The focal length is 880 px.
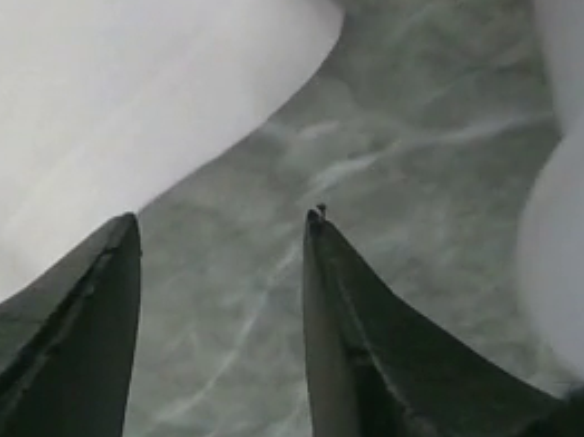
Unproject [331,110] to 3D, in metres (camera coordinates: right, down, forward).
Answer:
(0.010, -0.030, 0.238)

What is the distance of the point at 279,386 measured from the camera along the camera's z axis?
30.2 centimetres

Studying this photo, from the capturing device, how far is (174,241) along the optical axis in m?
0.257

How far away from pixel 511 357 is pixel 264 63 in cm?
14.8

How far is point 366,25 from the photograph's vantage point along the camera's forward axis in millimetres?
225

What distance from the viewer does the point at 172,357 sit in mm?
285

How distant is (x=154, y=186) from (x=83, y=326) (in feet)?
0.465

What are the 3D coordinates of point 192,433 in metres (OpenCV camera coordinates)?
(-0.034, 0.073, 0.309)

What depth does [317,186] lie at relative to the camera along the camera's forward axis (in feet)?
0.831

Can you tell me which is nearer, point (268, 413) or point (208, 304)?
point (208, 304)

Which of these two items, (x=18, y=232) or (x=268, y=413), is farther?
(x=268, y=413)

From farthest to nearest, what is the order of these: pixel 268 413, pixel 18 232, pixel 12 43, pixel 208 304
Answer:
pixel 268 413, pixel 208 304, pixel 18 232, pixel 12 43

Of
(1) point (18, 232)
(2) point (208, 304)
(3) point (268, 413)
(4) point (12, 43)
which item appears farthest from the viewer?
(3) point (268, 413)

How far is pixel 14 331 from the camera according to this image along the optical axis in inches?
3.76

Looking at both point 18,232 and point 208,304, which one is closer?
point 18,232

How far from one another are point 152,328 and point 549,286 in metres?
0.163

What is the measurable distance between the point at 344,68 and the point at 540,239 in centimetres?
10.9

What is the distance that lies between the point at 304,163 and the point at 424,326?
15.1cm

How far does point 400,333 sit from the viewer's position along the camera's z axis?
9.7 cm

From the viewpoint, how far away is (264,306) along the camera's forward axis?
0.279 m

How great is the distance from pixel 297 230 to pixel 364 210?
2.1 centimetres

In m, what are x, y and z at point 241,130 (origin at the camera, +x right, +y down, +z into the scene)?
(-0.014, -0.024, 0.238)

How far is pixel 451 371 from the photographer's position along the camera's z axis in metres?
0.087
